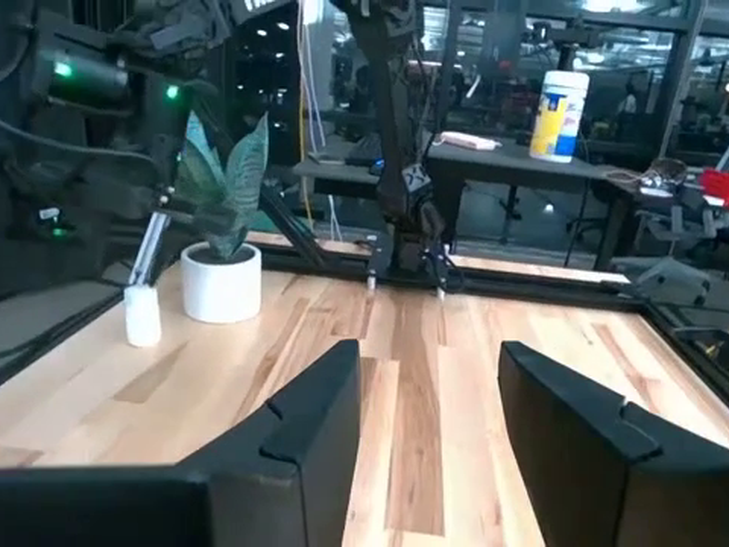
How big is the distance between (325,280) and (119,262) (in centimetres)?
31.1

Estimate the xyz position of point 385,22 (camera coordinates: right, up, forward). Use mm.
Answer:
(25, 297, 577)

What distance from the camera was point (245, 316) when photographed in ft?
2.02

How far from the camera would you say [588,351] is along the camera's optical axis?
0.61 metres

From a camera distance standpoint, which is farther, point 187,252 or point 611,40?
point 611,40

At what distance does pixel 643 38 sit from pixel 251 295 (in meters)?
3.50

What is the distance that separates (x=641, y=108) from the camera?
3.18 meters

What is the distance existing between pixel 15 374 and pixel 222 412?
0.21 metres

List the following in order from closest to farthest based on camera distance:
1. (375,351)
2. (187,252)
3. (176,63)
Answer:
(176,63), (375,351), (187,252)

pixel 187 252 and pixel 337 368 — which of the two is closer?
pixel 337 368

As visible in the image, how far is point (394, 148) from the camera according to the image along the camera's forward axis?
2.187 ft

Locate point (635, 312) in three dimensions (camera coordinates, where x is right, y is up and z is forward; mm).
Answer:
(419, -60, 734)

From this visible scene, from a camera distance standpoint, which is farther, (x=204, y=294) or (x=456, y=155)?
(x=456, y=155)

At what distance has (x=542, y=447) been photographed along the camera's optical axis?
80 mm

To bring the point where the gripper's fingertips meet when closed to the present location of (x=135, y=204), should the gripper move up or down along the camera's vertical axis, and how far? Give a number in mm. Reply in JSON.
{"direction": "up", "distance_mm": 80}

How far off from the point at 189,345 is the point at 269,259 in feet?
0.86

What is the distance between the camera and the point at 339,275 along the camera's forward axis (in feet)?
2.52

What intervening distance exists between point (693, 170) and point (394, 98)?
100.71 inches

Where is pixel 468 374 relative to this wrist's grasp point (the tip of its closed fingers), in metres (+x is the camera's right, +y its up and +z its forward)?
(0.099, -0.093, 0.429)

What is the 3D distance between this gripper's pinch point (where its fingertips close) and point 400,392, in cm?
40.0

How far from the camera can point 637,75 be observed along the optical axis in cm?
313.7

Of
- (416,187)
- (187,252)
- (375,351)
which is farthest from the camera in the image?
(416,187)

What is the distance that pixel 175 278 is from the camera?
71.5 cm

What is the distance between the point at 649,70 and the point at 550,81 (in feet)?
8.43

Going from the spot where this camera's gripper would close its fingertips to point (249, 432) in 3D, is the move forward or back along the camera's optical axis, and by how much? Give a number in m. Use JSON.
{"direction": "back", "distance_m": 0.042}

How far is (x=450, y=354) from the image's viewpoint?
0.57m

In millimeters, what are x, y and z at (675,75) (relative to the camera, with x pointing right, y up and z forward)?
(2027, 1294, 3071)
